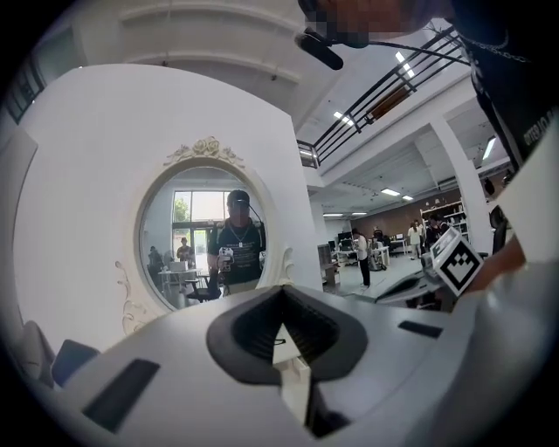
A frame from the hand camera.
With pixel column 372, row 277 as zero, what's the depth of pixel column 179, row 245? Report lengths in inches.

Around -125 in

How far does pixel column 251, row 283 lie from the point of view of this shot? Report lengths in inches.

Around 17 in

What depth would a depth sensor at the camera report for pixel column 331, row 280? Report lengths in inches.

Around 146 in

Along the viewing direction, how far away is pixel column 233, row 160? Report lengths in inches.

Around 18 in

